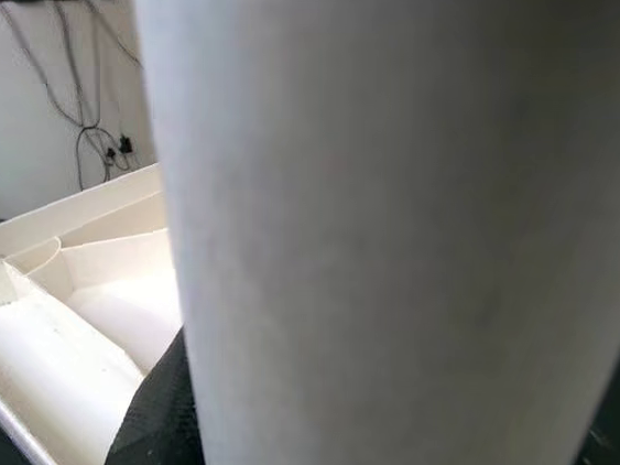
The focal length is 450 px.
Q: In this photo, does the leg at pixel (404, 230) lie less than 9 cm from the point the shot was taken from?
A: Yes
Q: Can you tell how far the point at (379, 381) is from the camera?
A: 5.3 cm
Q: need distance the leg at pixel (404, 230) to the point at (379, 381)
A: 1.9 cm
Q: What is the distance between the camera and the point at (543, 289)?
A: 5.0 cm
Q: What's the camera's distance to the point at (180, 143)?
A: 5.0 cm
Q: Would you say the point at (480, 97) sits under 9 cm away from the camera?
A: Yes
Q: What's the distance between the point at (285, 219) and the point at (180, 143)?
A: 1.5 cm
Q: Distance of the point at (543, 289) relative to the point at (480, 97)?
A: 2.3 cm
